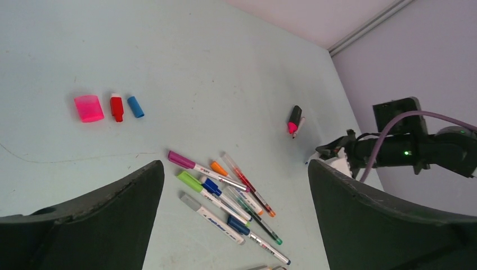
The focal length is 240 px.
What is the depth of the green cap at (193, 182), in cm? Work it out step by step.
Real span ≈ 4.0 cm
Edge pixels: (180, 173), (202, 189)
Apparent span = √((202 − 180)² + (189 − 173)²) = 27 px
Distance = focal length × real span / apparent span = 240 × 4.0 / 27 = 35.6 cm
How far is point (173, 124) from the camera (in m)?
0.378
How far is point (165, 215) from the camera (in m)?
0.320
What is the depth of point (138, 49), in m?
0.390
